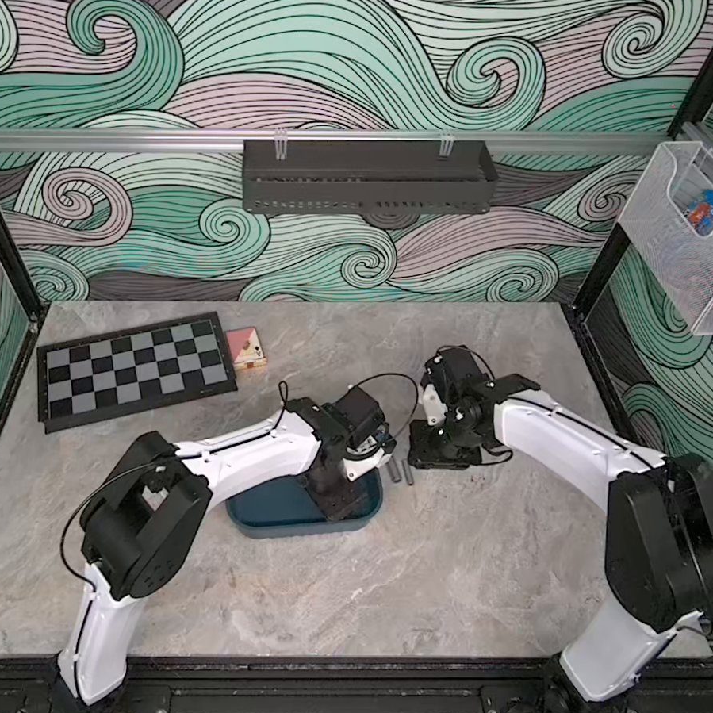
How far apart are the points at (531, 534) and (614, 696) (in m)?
0.296
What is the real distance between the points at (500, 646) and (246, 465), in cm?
51.4
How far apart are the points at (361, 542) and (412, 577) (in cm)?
9.2
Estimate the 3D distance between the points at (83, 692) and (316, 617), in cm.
34.1
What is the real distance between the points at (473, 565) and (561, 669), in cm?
23.1
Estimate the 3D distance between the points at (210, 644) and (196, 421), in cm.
38.1
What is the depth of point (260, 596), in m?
0.853
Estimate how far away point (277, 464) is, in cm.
61.8
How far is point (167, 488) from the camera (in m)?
0.550
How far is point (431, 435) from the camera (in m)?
0.827
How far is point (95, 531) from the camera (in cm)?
53.3
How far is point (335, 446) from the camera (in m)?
0.674
